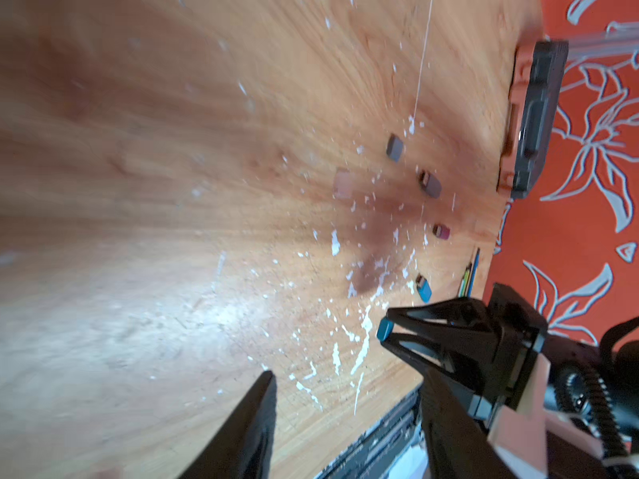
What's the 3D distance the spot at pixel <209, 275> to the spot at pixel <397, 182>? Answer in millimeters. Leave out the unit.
185
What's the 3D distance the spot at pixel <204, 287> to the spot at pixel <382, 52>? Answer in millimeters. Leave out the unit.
199
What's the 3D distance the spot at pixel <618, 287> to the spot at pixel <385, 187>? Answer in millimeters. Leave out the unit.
693
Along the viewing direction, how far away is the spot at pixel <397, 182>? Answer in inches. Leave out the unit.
10.1
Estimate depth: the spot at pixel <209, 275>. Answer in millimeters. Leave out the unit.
152
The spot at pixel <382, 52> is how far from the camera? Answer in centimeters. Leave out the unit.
20.0
